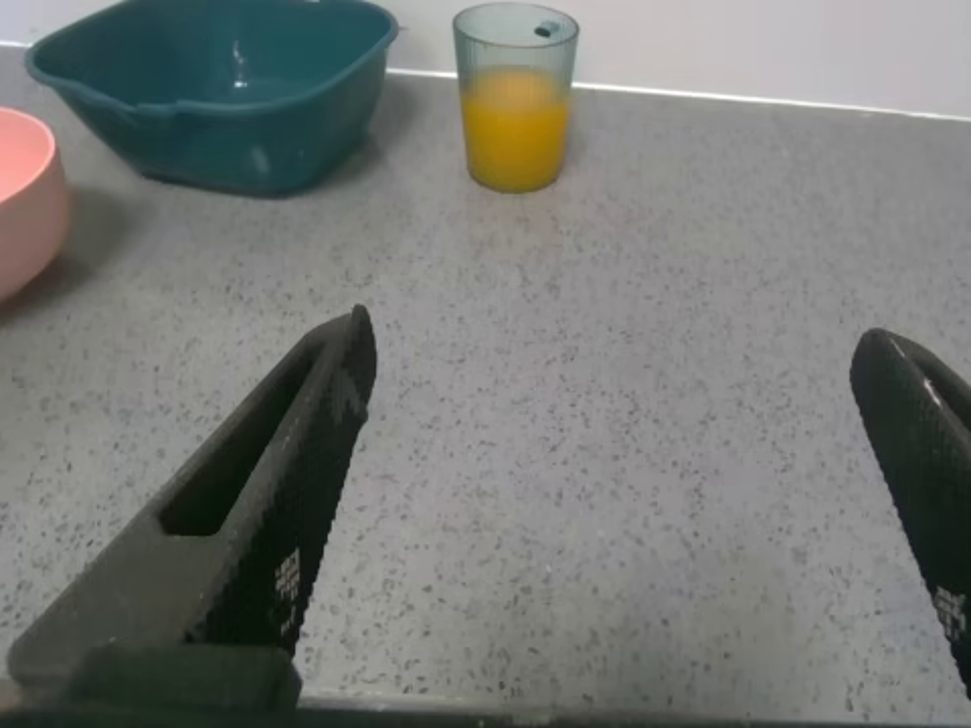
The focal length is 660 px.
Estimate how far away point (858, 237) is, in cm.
47.5
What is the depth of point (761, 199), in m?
0.504
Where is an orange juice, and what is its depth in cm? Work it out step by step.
Position in the image: (514, 100)
Edges: (514, 69), (514, 191)
Apparent size = 191 - 69 = 122 px
Physical size ~ 8.6 cm
Distance = focal length * physical size / apparent size = 660 * 8.6 / 122 = 46.5 cm
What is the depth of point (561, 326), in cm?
39.0
